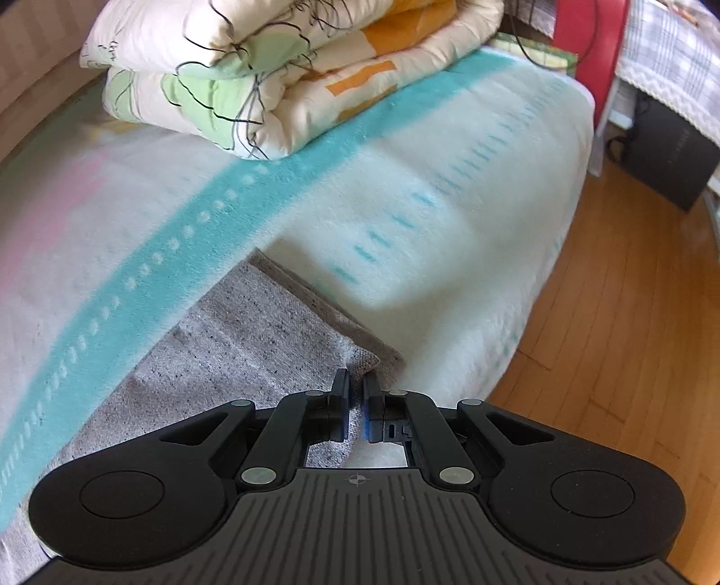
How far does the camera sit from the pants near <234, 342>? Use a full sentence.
The pants near <234, 342> sits 18.8 centimeters from the camera.
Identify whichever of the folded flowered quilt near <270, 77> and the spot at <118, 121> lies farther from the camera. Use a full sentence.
Of the two, the folded flowered quilt near <270, 77> and the spot at <118, 121>, the farther is the spot at <118, 121>.
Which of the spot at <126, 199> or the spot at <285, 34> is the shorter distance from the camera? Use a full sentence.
Comparing the spot at <126, 199> with the spot at <285, 34>, the nearer to the camera is the spot at <285, 34>.
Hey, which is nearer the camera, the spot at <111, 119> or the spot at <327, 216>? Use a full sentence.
In this photo, of the spot at <111, 119> and the spot at <327, 216>, the one closer to the camera is the spot at <327, 216>.
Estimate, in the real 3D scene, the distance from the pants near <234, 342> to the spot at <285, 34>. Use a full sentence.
The actual distance between the pants near <234, 342> and the spot at <285, 34> is close to 22.7 centimeters.
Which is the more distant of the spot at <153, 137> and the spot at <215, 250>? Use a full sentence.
In this photo, of the spot at <153, 137> and the spot at <215, 250>, the more distant one is the spot at <153, 137>.
